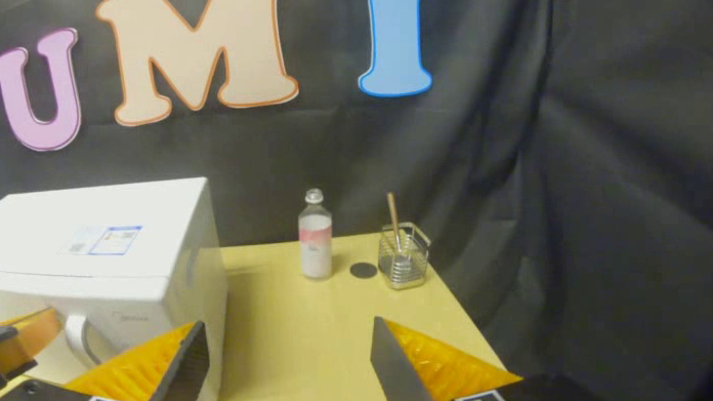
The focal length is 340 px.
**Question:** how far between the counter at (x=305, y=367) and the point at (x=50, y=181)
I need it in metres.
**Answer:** I get 0.713 metres.

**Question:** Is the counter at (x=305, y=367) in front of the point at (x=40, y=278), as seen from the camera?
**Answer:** no

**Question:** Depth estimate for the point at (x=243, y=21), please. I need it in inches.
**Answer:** Maybe 18.8 inches.

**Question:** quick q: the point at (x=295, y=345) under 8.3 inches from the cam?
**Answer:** no

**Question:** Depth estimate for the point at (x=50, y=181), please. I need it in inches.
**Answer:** Approximately 20.0 inches.

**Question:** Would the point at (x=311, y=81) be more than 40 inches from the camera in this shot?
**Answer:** no

